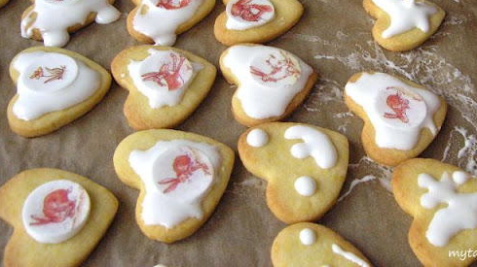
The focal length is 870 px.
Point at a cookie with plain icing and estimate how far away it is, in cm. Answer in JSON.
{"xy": [173, 180], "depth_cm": 39.3}
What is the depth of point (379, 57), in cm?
46.1
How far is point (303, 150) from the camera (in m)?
0.409
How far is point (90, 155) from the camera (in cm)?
41.0
